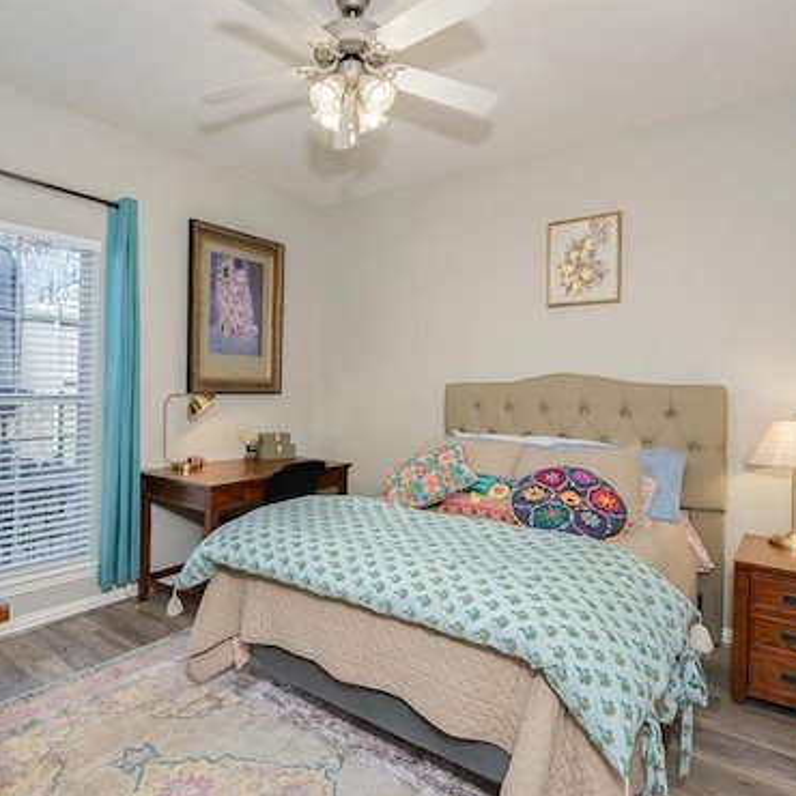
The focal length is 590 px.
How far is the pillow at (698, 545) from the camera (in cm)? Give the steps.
Opposite edges: (689, 518), (705, 574)
Real size ≈ 27.7 cm
Size in the image = √((705 - 689)² + (574 - 518)²) = 58 px
Depth = focal length × real size / size in the image = 590 × 27.7 / 58 = 281.8 cm
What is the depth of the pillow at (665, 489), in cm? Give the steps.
Opposite edges: (664, 448), (664, 521)
Real size ≈ 35.2 cm
Size in the image = 521 - 448 = 73 px
Depth = focal length × real size / size in the image = 590 × 35.2 / 73 = 284.5 cm
